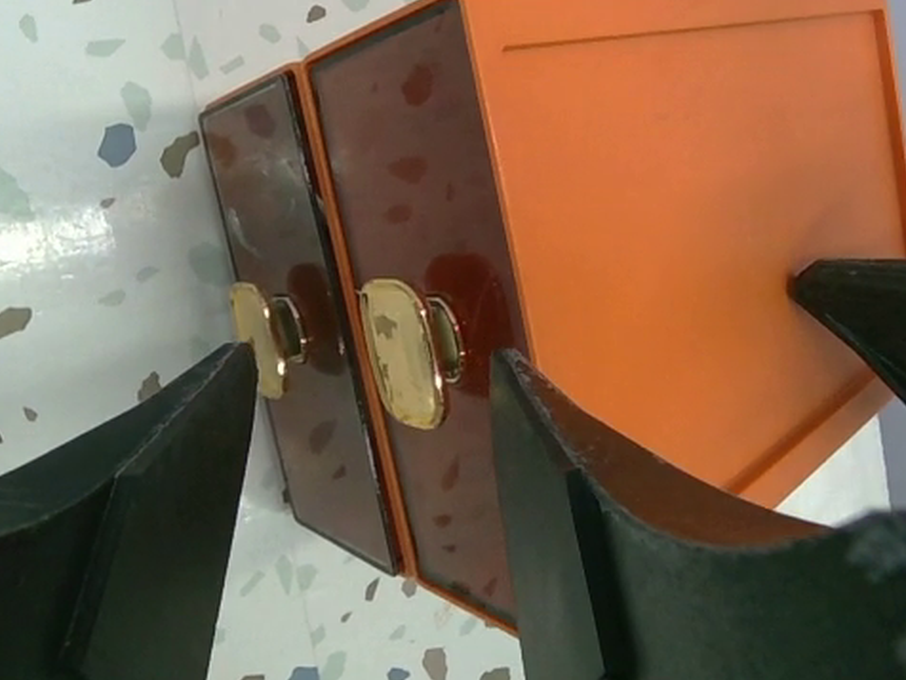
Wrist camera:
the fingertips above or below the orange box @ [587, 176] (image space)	Below.
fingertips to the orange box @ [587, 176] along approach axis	53 millimeters.
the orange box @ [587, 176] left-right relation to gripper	Right.
